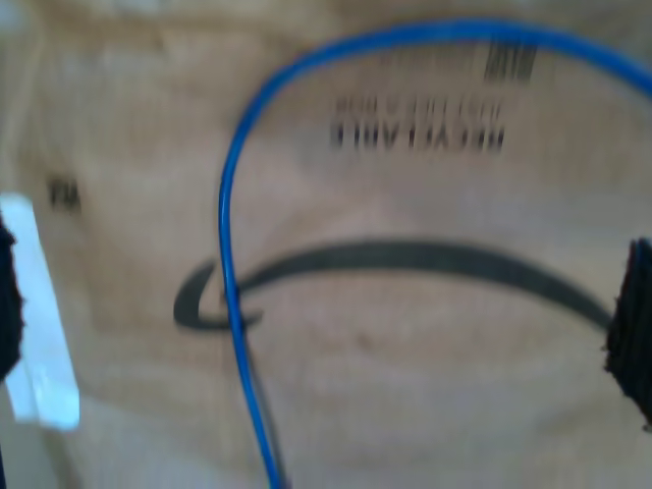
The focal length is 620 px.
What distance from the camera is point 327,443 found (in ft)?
1.297

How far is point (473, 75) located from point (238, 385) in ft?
0.726

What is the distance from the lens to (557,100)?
1.002 feet

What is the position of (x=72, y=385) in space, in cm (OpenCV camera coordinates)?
(-15.9, 8.8, 38.2)

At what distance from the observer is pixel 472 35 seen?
11.57 inches

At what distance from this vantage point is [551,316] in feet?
1.151

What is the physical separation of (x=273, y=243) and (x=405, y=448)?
0.159 m

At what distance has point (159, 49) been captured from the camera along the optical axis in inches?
11.62

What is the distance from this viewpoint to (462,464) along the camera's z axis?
1.291 ft

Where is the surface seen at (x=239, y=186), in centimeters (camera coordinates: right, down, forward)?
(-5.0, -2.9, 33.0)

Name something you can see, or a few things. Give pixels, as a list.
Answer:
- cable (229, 256)

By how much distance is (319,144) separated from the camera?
0.319 metres

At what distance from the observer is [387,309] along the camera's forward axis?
1.163 ft

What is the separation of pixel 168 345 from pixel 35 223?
10.0 centimetres

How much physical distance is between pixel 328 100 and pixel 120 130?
0.107 meters
